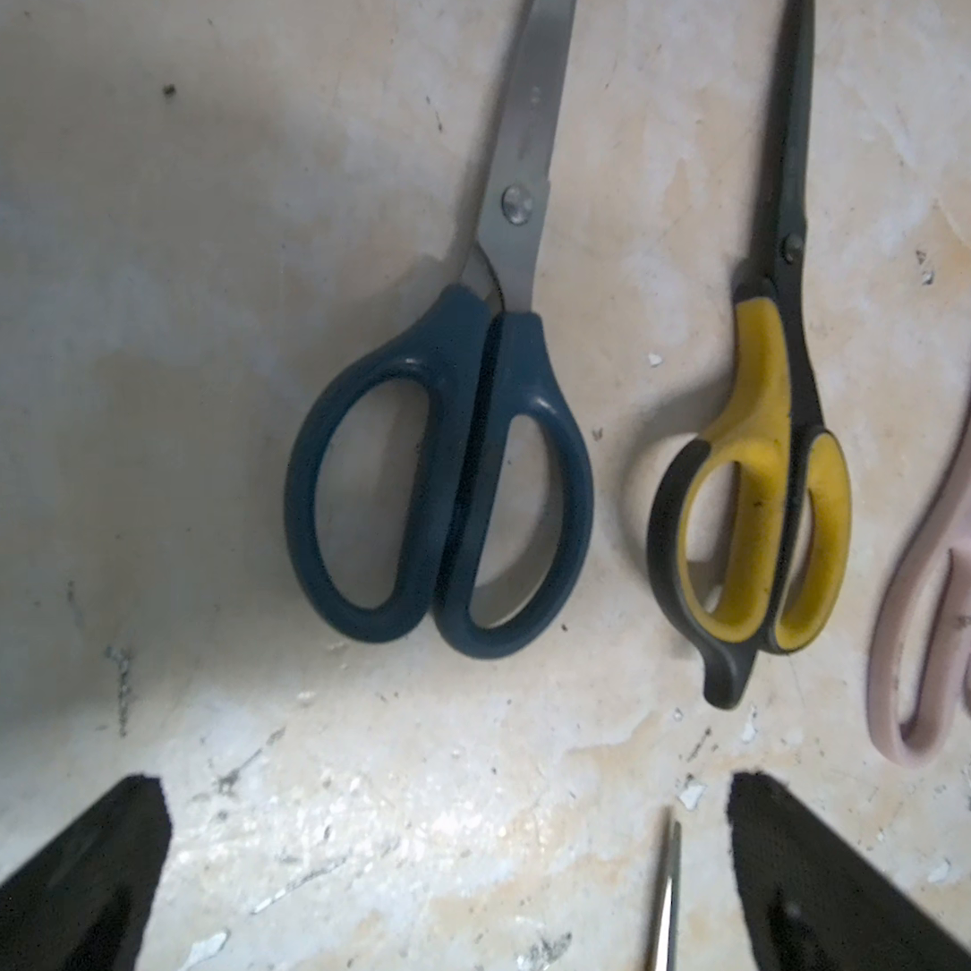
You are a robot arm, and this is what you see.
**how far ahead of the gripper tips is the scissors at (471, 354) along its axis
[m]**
0.055

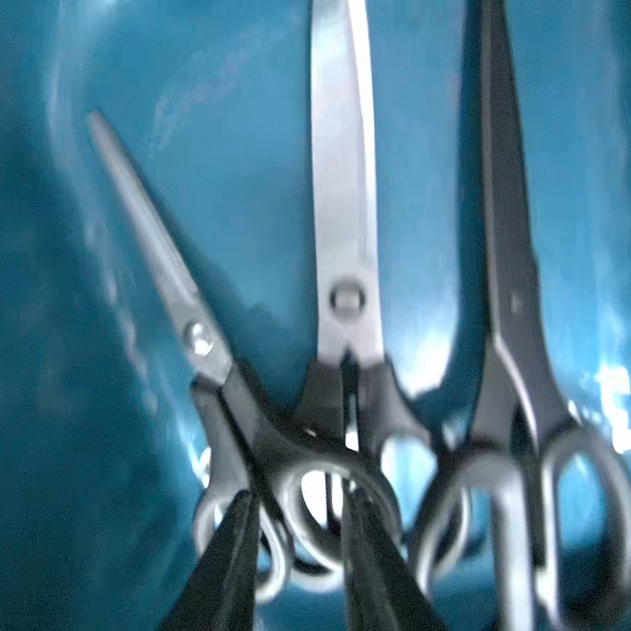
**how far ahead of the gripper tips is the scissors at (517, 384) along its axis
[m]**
0.016

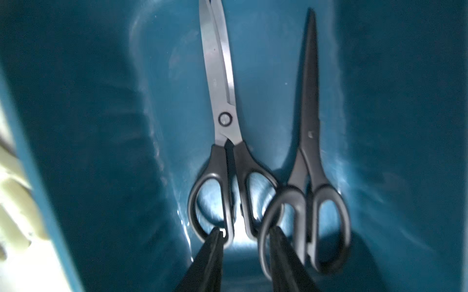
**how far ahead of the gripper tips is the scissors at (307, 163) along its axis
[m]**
0.036

